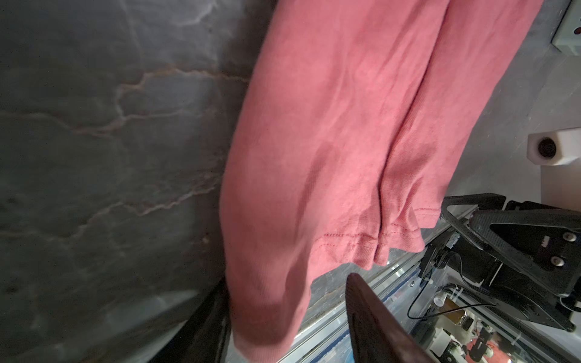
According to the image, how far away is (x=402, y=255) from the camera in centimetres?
25.9

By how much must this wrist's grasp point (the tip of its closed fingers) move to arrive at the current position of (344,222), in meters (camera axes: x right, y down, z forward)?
(0.032, -0.024, 0.024)

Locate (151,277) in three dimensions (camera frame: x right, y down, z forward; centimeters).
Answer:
(-4.9, 3.4, 7.1)

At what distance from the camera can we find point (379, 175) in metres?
0.123

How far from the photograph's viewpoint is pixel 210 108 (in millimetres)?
62

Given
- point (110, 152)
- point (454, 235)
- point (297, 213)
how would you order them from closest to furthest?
point (110, 152) → point (297, 213) → point (454, 235)

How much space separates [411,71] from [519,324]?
0.829m

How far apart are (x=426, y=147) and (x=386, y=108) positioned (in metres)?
0.044

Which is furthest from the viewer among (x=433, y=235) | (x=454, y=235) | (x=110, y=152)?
(x=454, y=235)

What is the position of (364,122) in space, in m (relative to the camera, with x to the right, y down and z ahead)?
(0.033, -0.021, 0.090)

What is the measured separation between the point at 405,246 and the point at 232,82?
15.7 centimetres

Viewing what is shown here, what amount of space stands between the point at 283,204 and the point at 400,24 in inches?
3.09

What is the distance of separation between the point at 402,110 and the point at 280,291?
0.328 ft

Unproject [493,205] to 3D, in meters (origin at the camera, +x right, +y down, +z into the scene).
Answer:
(0.246, 0.037, 0.246)

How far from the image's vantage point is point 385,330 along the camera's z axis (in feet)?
0.203

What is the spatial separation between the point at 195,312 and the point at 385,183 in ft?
0.373

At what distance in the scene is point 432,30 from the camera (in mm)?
89

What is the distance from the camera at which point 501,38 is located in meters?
0.140

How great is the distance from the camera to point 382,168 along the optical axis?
122 millimetres

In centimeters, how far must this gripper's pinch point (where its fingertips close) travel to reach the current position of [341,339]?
19.2

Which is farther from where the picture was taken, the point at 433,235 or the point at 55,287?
the point at 433,235

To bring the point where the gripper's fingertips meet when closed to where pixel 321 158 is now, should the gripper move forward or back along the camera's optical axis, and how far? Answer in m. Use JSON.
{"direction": "back", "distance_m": 0.018}

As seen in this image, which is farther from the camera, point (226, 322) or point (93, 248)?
point (226, 322)

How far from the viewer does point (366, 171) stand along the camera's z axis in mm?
112

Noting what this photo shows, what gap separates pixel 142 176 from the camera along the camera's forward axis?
0.058 metres

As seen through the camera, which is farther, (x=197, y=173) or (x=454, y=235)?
(x=454, y=235)

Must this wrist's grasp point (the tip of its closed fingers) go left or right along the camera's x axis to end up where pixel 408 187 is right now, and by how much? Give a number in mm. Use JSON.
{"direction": "right", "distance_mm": 74}
